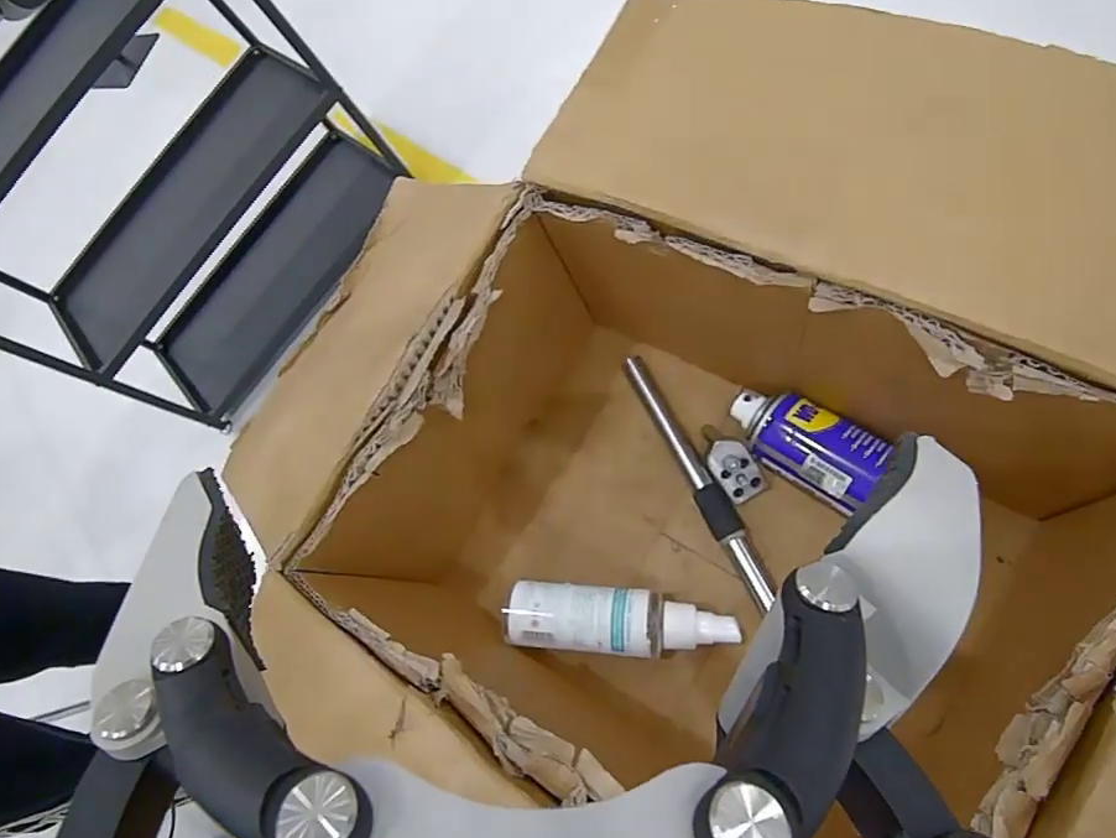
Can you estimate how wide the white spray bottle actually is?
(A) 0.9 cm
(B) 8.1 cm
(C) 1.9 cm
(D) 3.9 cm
D
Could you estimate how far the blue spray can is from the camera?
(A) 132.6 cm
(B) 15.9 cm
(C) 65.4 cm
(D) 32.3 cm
D
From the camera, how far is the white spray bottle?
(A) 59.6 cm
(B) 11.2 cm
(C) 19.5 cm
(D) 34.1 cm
D
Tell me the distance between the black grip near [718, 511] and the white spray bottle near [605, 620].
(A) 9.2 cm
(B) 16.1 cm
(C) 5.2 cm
A
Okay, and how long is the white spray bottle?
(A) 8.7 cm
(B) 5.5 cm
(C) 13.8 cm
C
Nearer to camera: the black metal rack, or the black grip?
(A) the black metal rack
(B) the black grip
B
